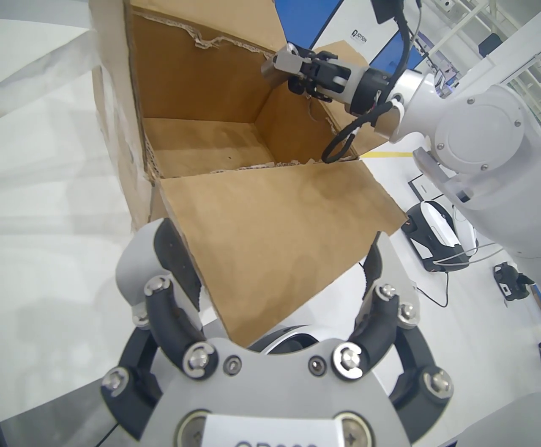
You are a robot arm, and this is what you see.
- Does the camera see the spot at pixel (x=151, y=128) at a greater distance than the spot at pixel (x=381, y=48)? Reply YES or NO.
- NO
- Give an estimate of the distance between the spot at pixel (x=448, y=162) and the spot at pixel (x=80, y=146). Reply in plain English.
- Around 45.2 centimetres, point to point.
- Pick the farther one: the spot at pixel (x=430, y=236) or the spot at pixel (x=437, y=338). Reply in plain English.
- The spot at pixel (x=430, y=236), by depth.
- Camera-to-spot at pixel (x=55, y=281) range? Reply in plain English.
- Close to 19.7 centimetres.
- At what distance from the camera does the spot at pixel (x=80, y=146) appear? Reply in plain English.
- 26.3 centimetres or so.
- Check: the spot at pixel (x=448, y=162) nearer than 9 centimetres to camera? Reply YES or NO.
- NO
- Between the spot at pixel (x=437, y=338) and the spot at pixel (x=151, y=128), how far is it? Reply in plain English.
- Around 221.8 centimetres, point to point.
- How long would a straight line from the spot at pixel (x=55, y=281) to the spot at pixel (x=430, y=236) be? Reply in plain English.
- Approximately 228.6 centimetres.
